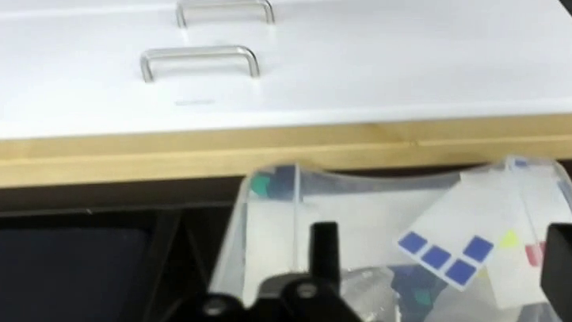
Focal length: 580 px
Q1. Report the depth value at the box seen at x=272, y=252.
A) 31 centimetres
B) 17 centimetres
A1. A)

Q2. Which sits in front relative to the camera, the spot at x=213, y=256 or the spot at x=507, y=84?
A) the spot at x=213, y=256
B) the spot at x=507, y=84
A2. A)

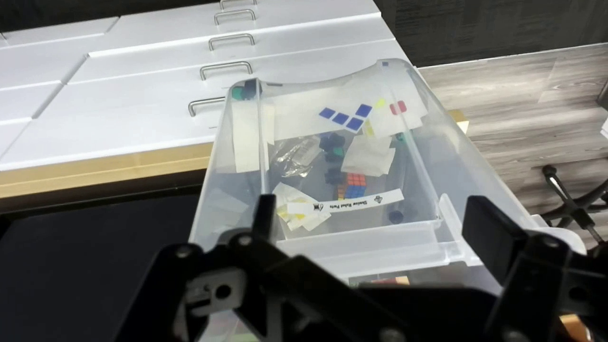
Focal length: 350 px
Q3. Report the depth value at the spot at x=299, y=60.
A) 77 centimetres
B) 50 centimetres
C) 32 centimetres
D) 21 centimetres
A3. A)

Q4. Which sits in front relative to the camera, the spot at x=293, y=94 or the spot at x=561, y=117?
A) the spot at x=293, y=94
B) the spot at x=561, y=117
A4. A)

